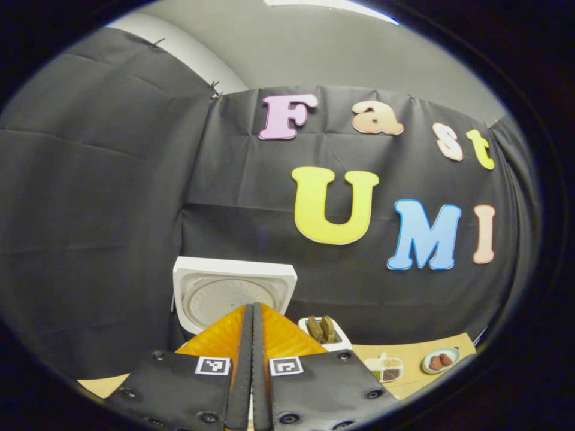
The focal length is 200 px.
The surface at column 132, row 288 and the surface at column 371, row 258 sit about 101.1 cm from each other.
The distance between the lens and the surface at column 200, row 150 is 98.1 cm.
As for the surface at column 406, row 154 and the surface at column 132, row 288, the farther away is the surface at column 406, row 154.
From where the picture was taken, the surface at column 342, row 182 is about 80.0 cm away.
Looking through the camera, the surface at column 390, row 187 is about 74.3 cm away.
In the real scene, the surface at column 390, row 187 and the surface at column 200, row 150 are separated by 102.5 cm, point to point.
